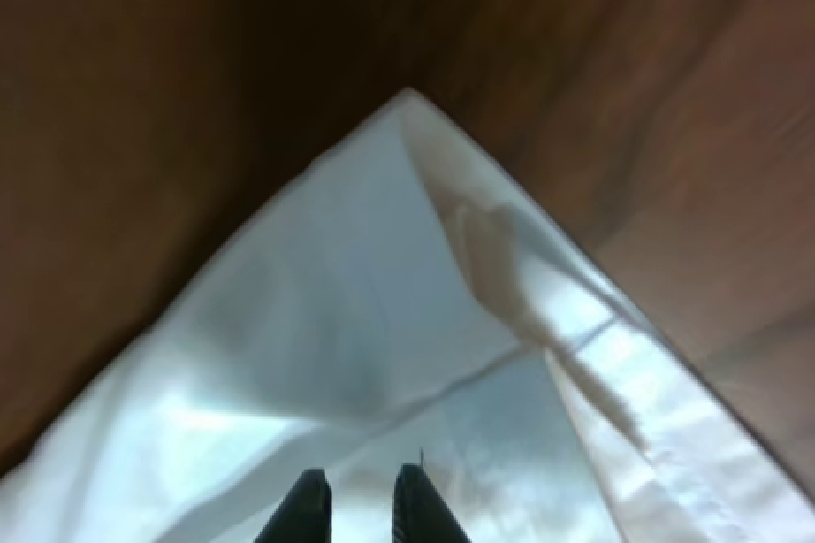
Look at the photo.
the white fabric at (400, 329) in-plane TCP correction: Right 0.8 cm, then up 1.3 cm.
